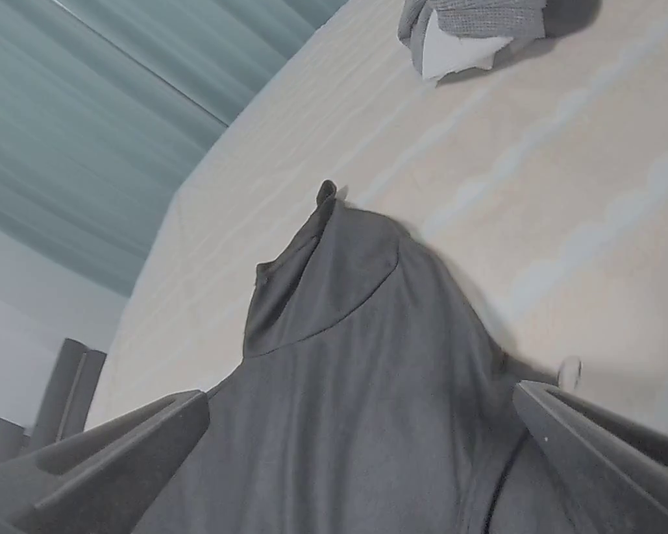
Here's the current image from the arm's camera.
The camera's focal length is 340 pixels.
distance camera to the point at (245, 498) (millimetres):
220
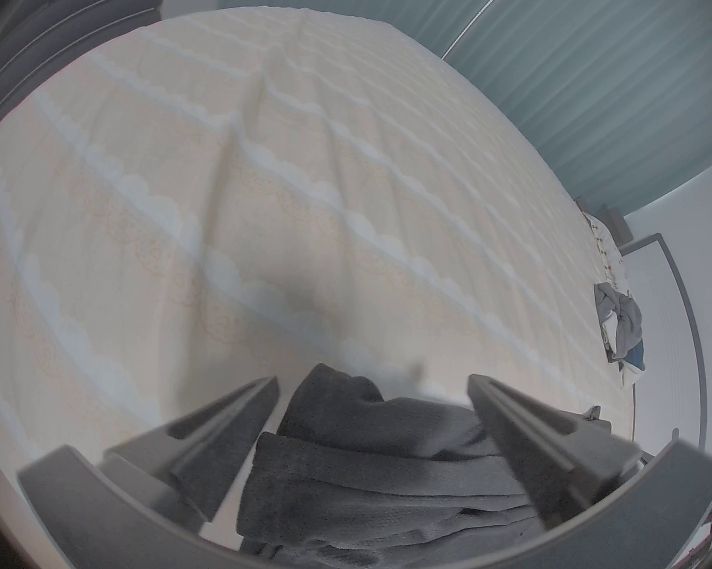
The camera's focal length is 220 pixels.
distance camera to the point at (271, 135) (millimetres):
135
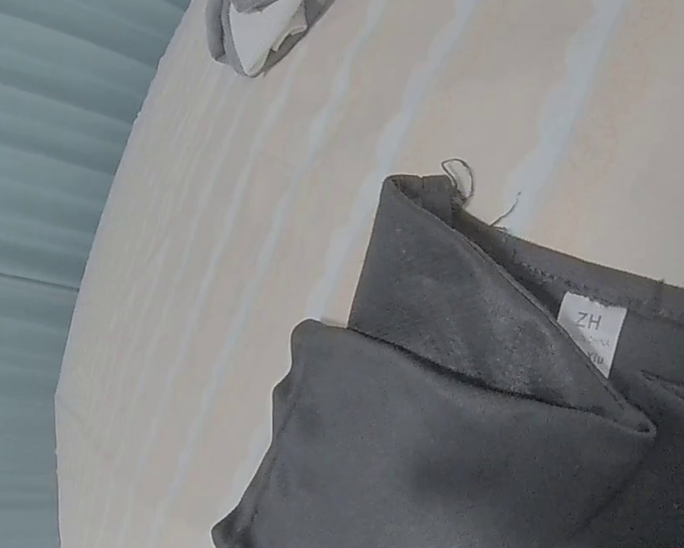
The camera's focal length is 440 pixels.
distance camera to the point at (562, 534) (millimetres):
95
